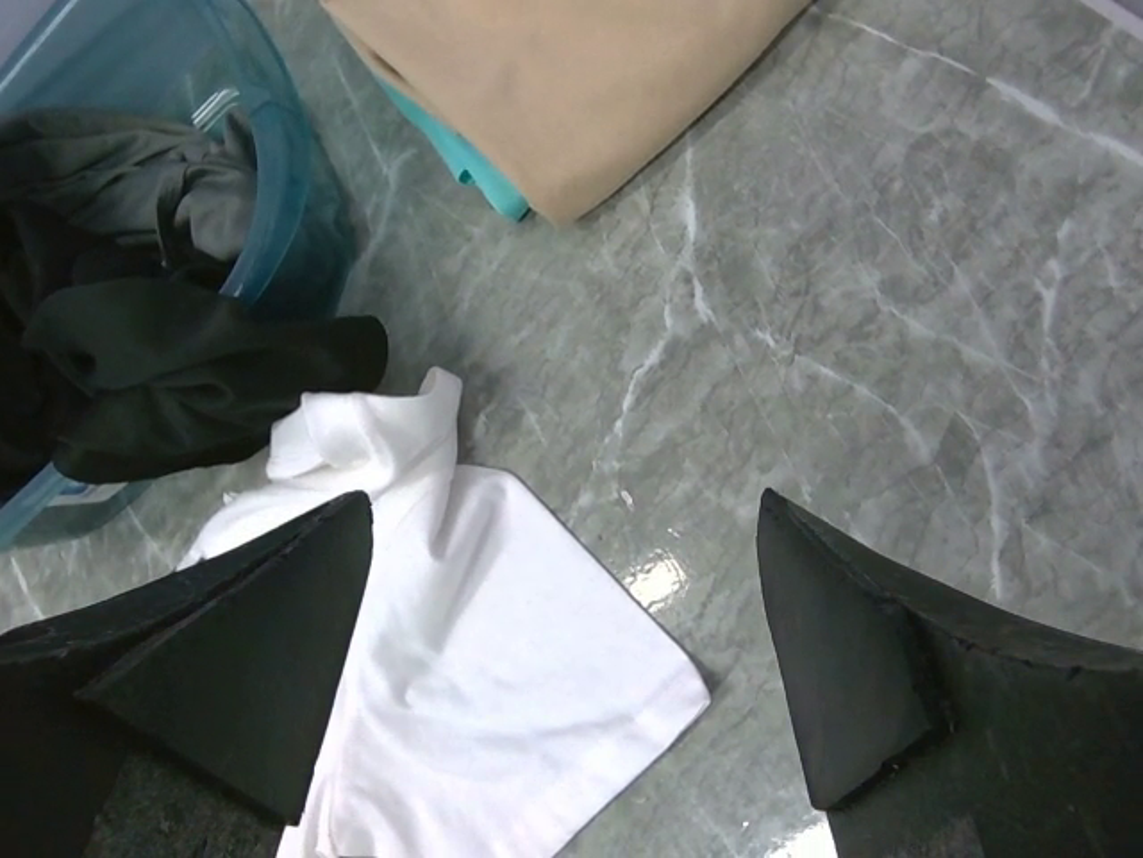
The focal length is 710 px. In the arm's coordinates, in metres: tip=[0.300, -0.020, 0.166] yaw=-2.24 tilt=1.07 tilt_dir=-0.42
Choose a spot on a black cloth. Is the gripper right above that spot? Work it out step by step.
Black cloth: pixel (161, 358)
Going straight down, the gripper lands at: (736, 520)
Error right in the image ≈ -0.205 m
Error up in the image ≈ 0.065 m
Image right, in the arm's axes = (cos(yaw), sin(yaw)) = (cos(-2.24), sin(-2.24)) = (-0.620, -0.784)
Image up, in the arm's axes = (-sin(yaw), cos(yaw)) = (0.784, -0.620)
Move = error right × image right + error up × image up = -0.205 × (-0.620, -0.784) + 0.065 × (0.784, -0.620) = (0.178, 0.120) m
Goal = tip + move = (0.300, -0.020) + (0.178, 0.120) = (0.478, 0.100) m
Distance to move = √(0.178² + 0.120²) = 0.215 m
Lined up (within 0.02 m)? 0.215 ≥ 0.02, so no
